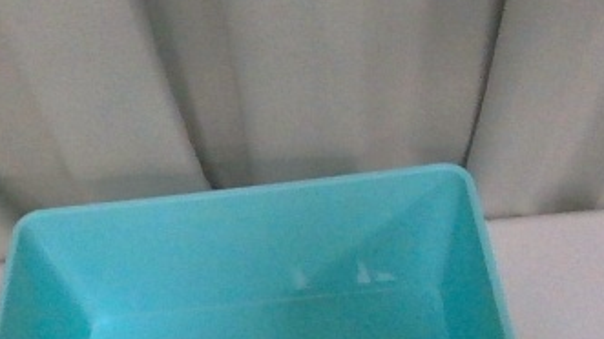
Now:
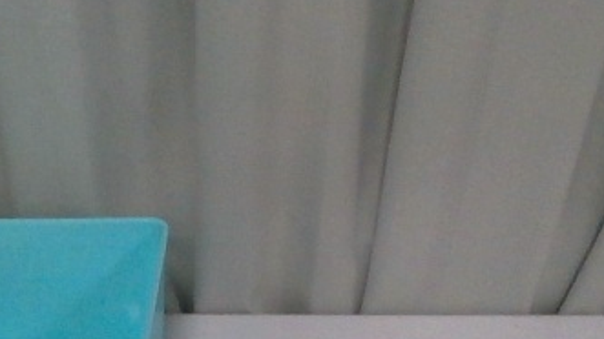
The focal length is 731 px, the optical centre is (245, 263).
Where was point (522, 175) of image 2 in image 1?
out of view
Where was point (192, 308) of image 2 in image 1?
hidden
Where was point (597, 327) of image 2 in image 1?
out of view
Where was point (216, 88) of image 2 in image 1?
out of view
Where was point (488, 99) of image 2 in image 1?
out of view
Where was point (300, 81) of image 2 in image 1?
out of view
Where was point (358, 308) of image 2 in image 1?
out of view
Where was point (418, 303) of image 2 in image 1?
out of view
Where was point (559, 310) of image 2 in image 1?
out of view
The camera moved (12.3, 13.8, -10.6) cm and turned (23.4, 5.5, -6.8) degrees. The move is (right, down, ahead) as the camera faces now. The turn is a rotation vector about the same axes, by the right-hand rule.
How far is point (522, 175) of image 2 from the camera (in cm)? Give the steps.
In image 1: out of view, so can't triangulate
Depth ≈ 48.2 cm
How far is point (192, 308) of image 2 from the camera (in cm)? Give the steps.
In image 1: hidden, so can't triangulate
Depth ≈ 56.3 cm
